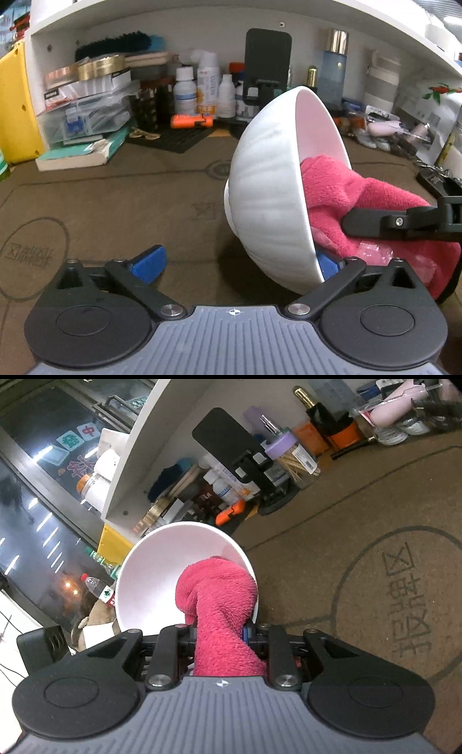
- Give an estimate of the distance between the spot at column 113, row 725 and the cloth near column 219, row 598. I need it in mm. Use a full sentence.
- The direct distance between the spot at column 113, row 725 and the cloth near column 219, row 598 works out to 85 millimetres.
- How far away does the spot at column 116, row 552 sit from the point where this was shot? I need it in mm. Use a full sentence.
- The depth of the spot at column 116, row 552 is 584 millimetres.
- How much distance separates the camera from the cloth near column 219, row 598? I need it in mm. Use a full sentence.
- From the viewpoint of this photo, the cloth near column 219, row 598 is 115 millimetres away.
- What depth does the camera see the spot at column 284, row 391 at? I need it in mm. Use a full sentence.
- The depth of the spot at column 284, row 391 is 267 millimetres.
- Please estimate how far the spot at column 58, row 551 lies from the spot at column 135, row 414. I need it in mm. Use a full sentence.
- Between the spot at column 58, row 551 and the spot at column 135, row 414, the distance is 1235 millimetres.
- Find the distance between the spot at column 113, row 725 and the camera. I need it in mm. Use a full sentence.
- The spot at column 113, row 725 has a depth from the camera of 36 millimetres.
